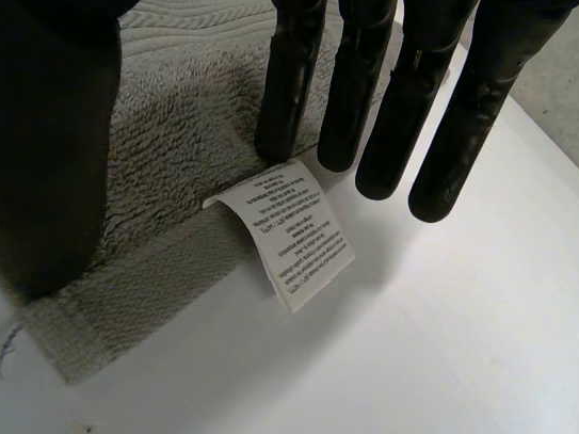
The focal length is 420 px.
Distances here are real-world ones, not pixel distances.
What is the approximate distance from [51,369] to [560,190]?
438 millimetres

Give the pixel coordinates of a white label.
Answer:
(299, 234)

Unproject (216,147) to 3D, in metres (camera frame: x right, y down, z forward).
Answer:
(-0.024, -0.023, 0.140)

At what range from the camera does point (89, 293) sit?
0.310 ft

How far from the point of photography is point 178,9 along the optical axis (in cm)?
16.1

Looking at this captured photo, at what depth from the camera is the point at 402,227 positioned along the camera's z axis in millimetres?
183

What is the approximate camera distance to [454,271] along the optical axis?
0.187 m

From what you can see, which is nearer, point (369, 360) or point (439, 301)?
point (369, 360)

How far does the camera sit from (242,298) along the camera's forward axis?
11.5 cm

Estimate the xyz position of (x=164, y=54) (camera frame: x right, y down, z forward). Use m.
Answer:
(-0.043, -0.056, 0.147)

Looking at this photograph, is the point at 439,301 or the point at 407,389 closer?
the point at 407,389

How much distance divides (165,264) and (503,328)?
15.3cm

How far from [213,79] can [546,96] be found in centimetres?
57.3

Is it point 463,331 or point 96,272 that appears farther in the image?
point 463,331

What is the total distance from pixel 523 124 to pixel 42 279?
0.576 metres

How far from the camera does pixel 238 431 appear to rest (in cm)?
9.6

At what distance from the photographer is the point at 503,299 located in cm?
19.9

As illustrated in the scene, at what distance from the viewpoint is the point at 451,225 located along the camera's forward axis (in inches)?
8.29
